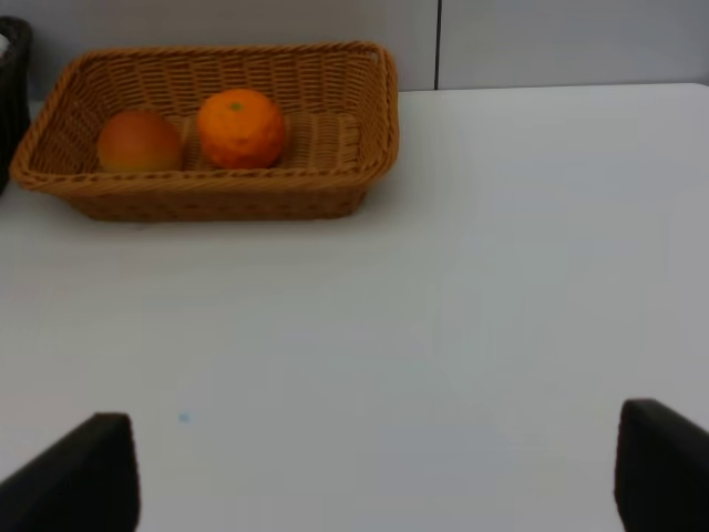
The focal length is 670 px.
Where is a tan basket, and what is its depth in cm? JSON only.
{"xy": [222, 200], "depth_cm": 53.1}
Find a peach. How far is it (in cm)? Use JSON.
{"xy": [139, 141], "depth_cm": 55.1}
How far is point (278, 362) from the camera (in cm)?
46.3
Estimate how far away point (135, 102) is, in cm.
66.6
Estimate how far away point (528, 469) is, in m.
0.401
